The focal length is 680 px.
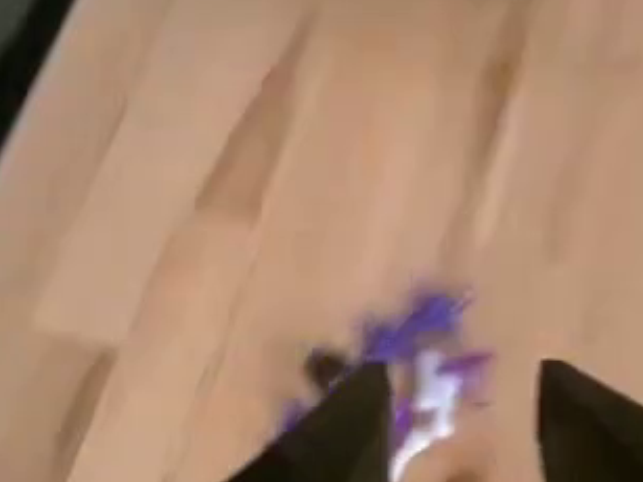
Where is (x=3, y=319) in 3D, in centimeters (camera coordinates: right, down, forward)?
(-14.0, 3.5, 32.0)

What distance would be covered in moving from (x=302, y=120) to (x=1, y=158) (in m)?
0.15

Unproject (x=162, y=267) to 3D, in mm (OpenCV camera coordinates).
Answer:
(-69, 12, 313)

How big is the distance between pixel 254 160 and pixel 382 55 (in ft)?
0.26

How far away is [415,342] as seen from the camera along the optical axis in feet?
0.92

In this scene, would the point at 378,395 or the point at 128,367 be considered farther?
the point at 128,367

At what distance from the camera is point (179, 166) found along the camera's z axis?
328mm

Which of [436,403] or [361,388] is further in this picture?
[436,403]

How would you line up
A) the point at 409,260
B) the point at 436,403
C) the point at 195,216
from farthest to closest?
1. the point at 195,216
2. the point at 409,260
3. the point at 436,403

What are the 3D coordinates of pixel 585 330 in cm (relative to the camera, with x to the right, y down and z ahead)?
(10.9, 3.7, 26.8)

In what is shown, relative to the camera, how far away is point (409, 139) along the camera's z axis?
31.1cm

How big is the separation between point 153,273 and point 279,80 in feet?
0.35

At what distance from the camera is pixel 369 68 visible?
327 mm

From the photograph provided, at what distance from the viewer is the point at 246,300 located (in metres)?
0.30

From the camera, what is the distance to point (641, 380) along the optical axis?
25.8 cm

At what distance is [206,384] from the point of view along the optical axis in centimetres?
29.2

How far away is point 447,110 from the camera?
31.2 centimetres

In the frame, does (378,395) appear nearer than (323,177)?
Yes

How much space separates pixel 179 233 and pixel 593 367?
0.622ft

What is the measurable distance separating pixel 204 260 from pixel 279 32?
120 millimetres

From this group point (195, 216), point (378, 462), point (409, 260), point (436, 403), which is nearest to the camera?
point (378, 462)

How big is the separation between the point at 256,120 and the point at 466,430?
0.17 meters

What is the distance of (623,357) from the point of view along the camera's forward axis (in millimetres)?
262
